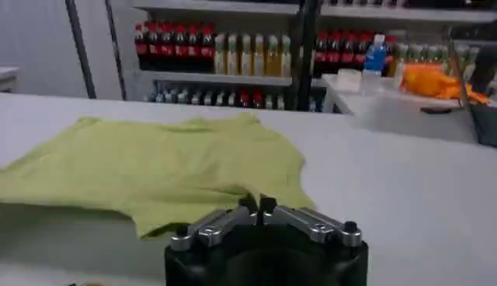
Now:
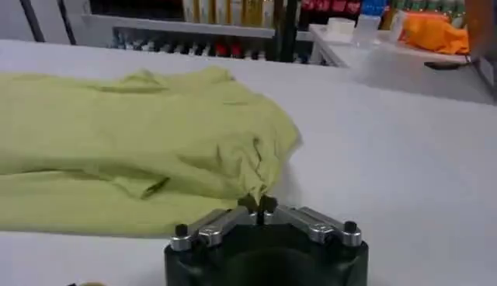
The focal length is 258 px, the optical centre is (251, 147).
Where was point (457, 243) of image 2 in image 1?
[423, 239]
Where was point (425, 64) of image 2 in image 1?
[421, 109]
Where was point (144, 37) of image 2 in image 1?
[179, 86]
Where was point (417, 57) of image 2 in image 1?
[415, 103]
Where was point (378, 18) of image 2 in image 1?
[379, 72]
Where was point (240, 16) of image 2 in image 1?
[262, 68]
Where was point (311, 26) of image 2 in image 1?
[323, 76]
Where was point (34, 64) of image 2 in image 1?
[119, 118]
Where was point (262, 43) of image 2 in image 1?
[281, 89]
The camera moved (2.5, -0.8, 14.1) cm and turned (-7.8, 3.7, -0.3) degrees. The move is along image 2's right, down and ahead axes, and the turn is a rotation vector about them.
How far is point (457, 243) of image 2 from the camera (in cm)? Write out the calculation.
Match in image 1: (423, 239)
Lens distortion: small
Without the rotation = (423, 239) rotated by (7.8, -3.7, 0.3) degrees = (394, 199)
Parallax in x = 394 − 457 = -63 px
Pixels from centre = 394 − 251 = 143 px
Depth = (focal length × move right − pixels from centre × move ahead) ÷ parallax = (258 × 2.5 − 143 × 14.1) ÷ (-63) = (645 − 2016.3) ÷ (-63) = -1371.3 ÷ (-63) = 21.8 cm
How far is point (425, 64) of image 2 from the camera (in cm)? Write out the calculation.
Match in image 1: (421, 109)
Lens distortion: small
Without the rotation = (421, 109) rotated by (7.8, -3.7, 0.3) degrees = (403, 75)
Parallax in x = 403 − 425 = -22 px
Pixels from centre = 403 − 251 = 152 px
Depth = (focal length × move right − pixels from centre × move ahead) ÷ parallax = (258 × 2.5 − 152 × 14.1) ÷ (-22) = (645 − 2143.2) ÷ (-22) = -1498.2 ÷ (-22) = 68.1 cm
